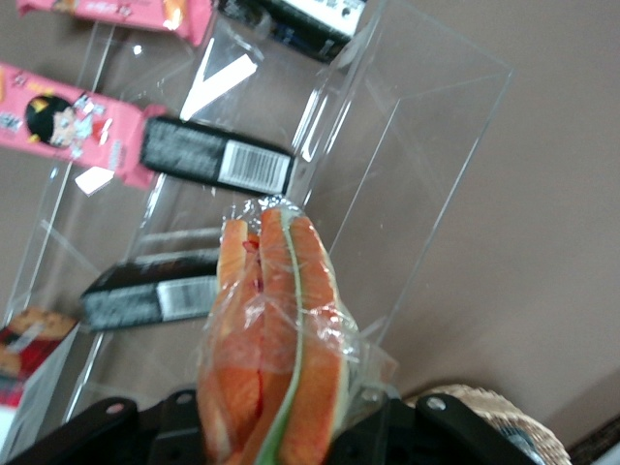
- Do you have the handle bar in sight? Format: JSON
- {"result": false}
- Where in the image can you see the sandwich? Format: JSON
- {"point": [276, 330]}
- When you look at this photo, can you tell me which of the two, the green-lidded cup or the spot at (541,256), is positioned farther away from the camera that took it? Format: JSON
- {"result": null}
